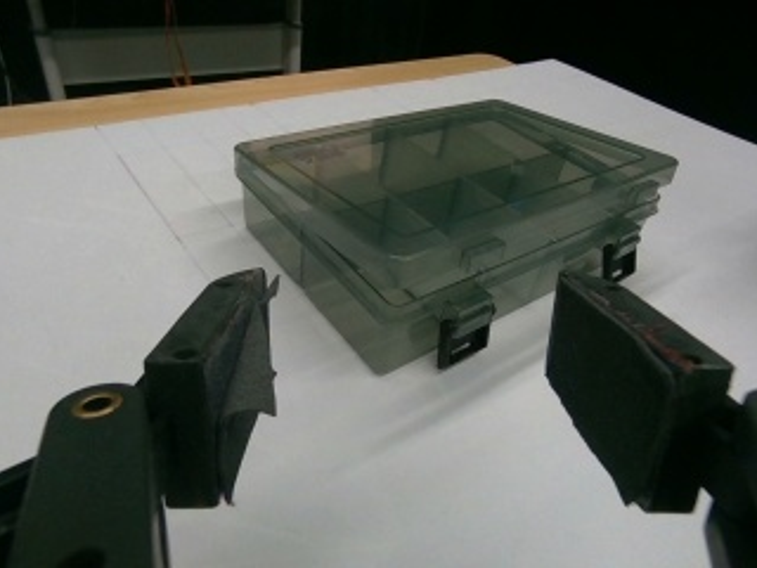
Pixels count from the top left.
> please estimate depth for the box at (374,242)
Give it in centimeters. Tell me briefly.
From where the picture was taken, the box at (374,242) is about 18.9cm away.
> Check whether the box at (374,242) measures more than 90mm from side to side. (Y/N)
Y.
